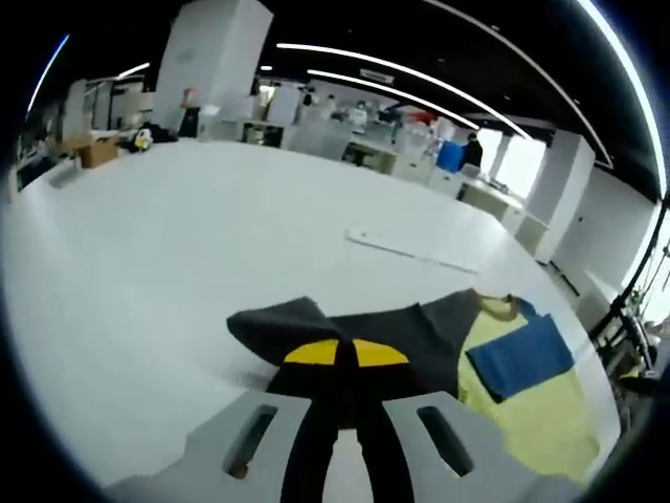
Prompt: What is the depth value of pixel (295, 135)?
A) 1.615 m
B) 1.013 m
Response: A)

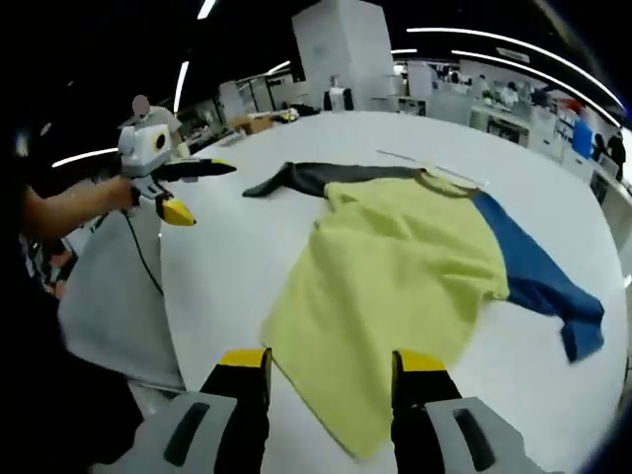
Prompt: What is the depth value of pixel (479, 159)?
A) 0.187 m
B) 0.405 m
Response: B)

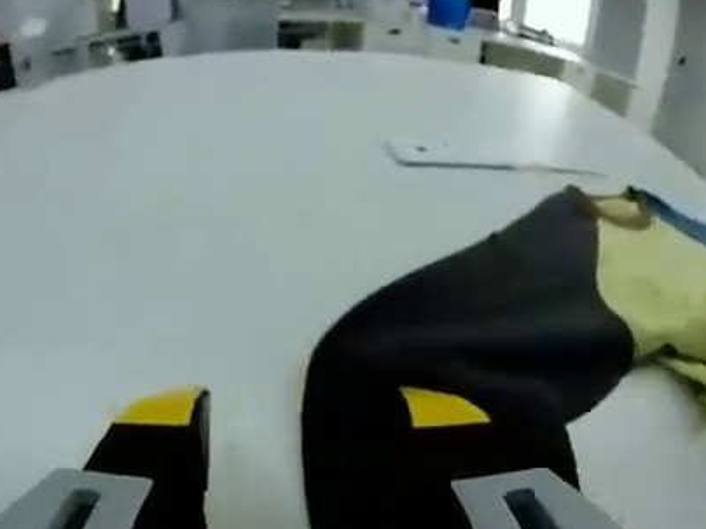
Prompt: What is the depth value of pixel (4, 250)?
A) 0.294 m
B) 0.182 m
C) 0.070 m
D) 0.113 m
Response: B)

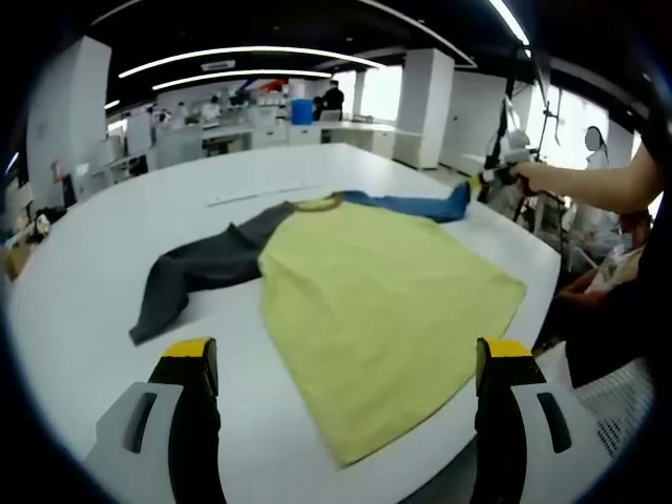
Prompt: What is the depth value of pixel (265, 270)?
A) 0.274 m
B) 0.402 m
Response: A)

